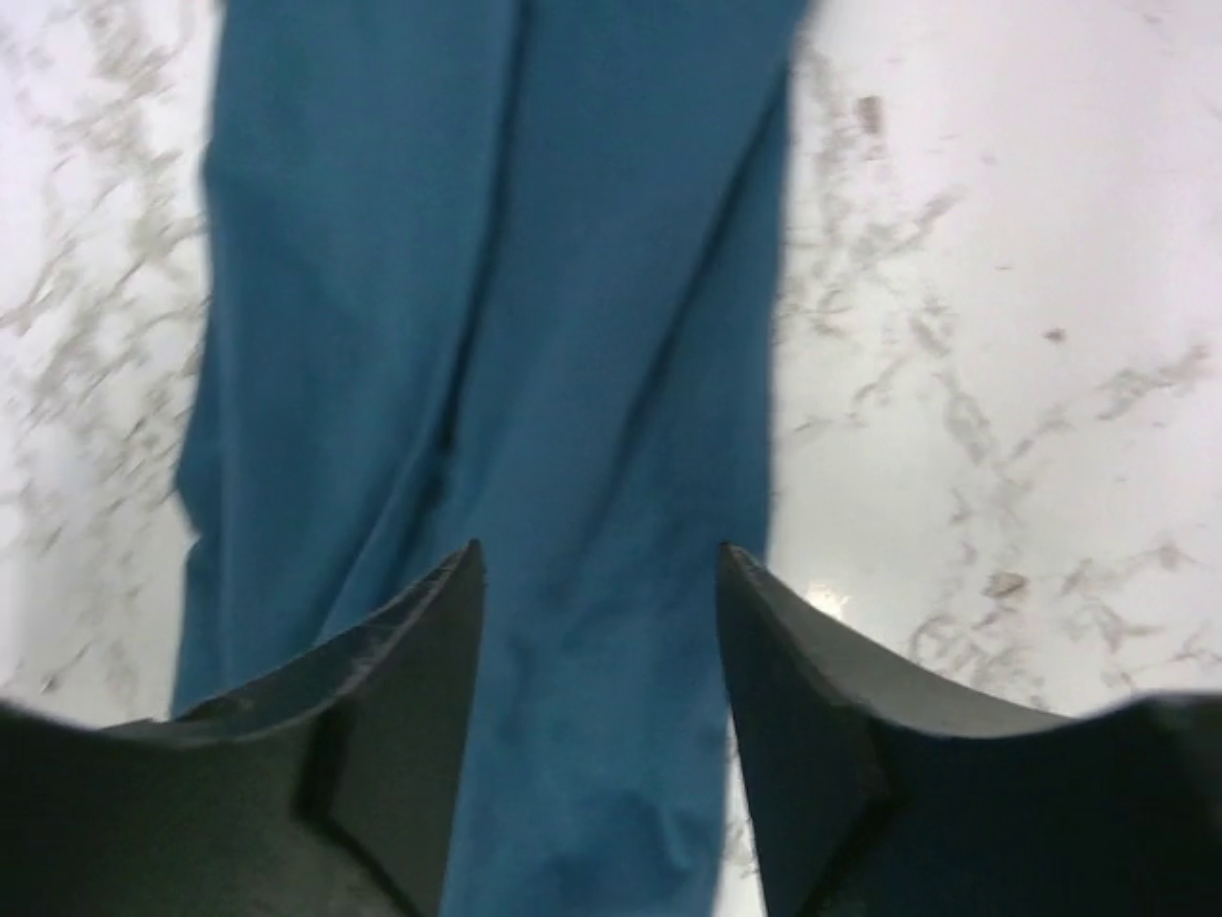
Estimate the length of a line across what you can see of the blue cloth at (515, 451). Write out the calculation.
Physical size ~ 20.5 cm
Edge pixels: (187, 429), (768, 468)
Size in pixels = sqrt((768 - 187)**2 + (468 - 429)**2) = 582 px
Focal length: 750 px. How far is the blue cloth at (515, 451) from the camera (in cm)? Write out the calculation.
Distance = focal length * physical size / size in pixels = 750 * 20.5 / 582 = 26.4 cm
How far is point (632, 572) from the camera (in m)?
0.246
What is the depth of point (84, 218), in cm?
28.6
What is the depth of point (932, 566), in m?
0.240
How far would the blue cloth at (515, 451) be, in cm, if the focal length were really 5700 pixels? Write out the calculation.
Distance = focal length * physical size / size in pixels = 5700 * 20.5 / 582 = 200.8 cm
